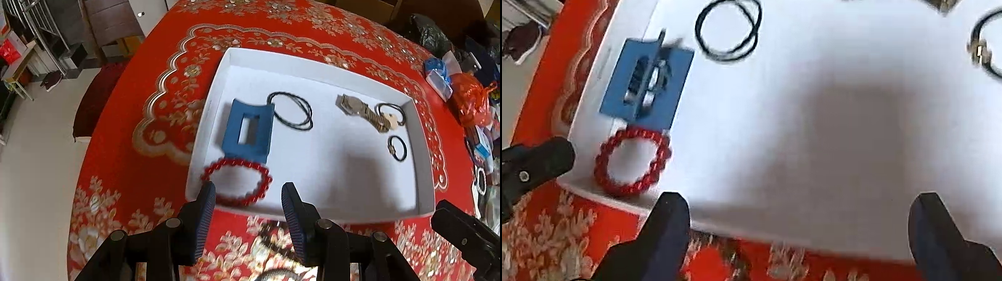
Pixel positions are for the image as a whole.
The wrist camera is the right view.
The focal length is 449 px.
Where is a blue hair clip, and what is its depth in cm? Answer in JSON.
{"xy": [646, 78], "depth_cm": 28.8}
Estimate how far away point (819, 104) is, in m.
0.25
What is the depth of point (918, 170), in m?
0.21
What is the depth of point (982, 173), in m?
0.19
